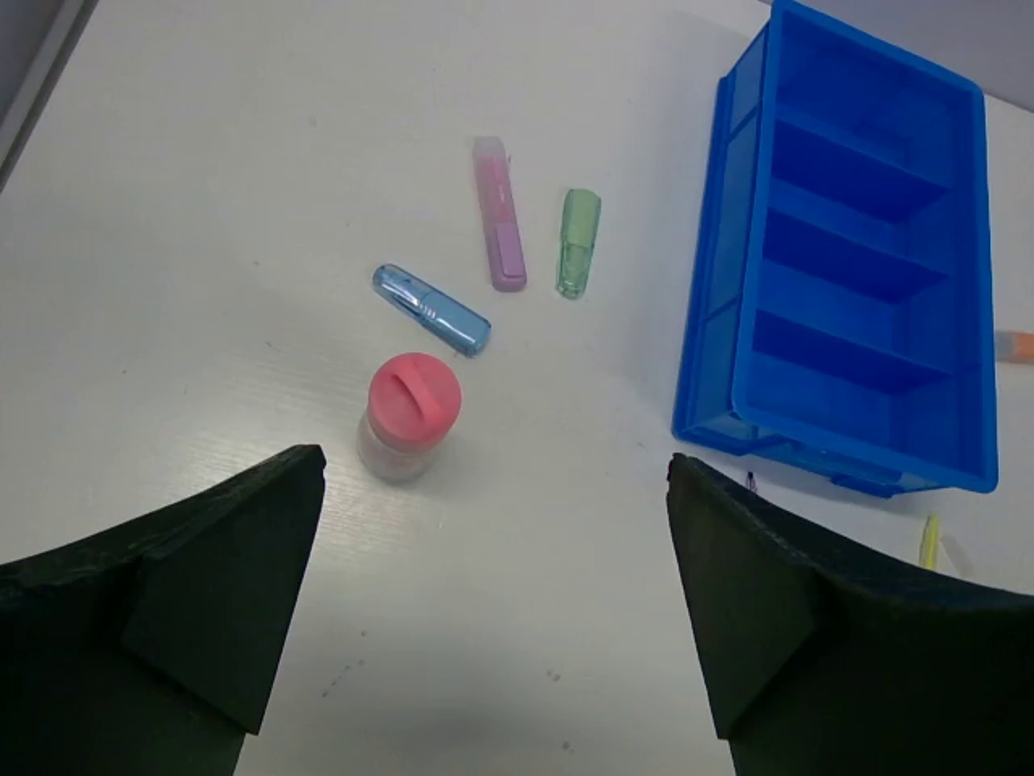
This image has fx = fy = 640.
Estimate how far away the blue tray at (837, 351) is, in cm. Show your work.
Real span: about 20.6 cm
Edge pixels: (700, 230), (989, 269)
Apparent span = sqrt((989 - 700)^2 + (269 - 230)^2) = 292 px
Distance = focal length * real span / apparent span = 640 * 20.6 / 292 = 45.2 cm
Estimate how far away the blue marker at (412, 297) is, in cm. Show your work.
Real span: about 8.6 cm
Edge pixels: (373, 273), (486, 344)
Apparent span = sqrt((486 - 373)^2 + (344 - 273)^2) = 133 px
Distance = focal length * real span / apparent span = 640 * 8.6 / 133 = 41.4 cm
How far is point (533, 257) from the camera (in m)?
0.457
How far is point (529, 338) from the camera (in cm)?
44.0
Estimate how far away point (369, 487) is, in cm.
38.7
